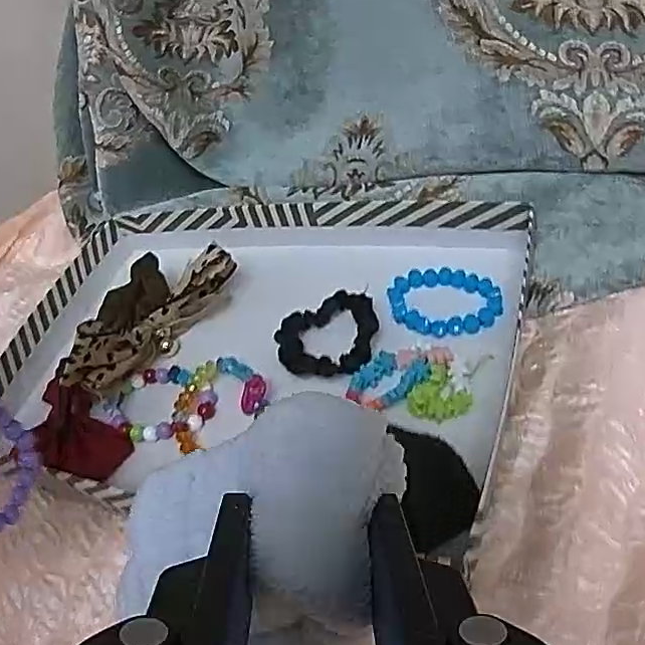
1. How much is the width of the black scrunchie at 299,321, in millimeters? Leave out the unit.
59
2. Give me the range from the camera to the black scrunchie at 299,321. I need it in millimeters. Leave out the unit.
368
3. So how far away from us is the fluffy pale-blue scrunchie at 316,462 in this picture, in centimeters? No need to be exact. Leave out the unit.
12
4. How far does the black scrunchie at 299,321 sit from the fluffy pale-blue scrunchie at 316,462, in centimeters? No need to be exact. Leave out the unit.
25
